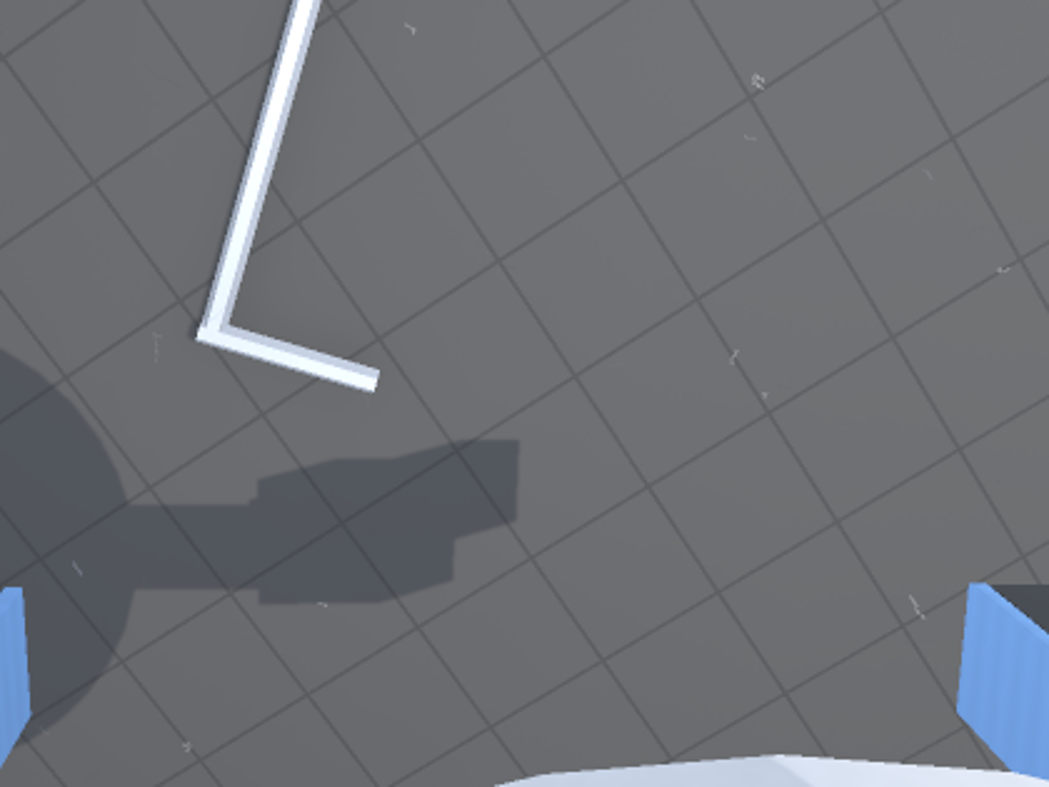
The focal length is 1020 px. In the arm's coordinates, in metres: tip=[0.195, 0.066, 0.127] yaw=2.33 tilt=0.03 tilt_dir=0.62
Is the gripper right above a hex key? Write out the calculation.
Hex key: pixel (270, 138)
Where the gripper would land: (450, 398)
Gap right in the picture ≈ -0.028 m
Gap up in the picture ≈ 0.043 m
Picture right, in the arm's axes = (cos(yaw), sin(yaw)) = (cos(2.33), sin(2.33)) = (-0.688, 0.725)
Picture up, in the arm's axes = (-sin(yaw), cos(yaw)) = (-0.725, -0.688)
Move = gap right × picture right + gap up × picture up = -0.028 × (-0.688, 0.725) + 0.043 × (-0.725, -0.688) = (-0.012, -0.050) m
New position = tip + move = (0.195, 0.066) + (-0.012, -0.050) = (0.183, 0.016) m
Distance to move = √((-0.012)² + (-0.050)²) = 0.051 m
Lined up (within 0.02 m)? 0.051 ≥ 0.02, so no
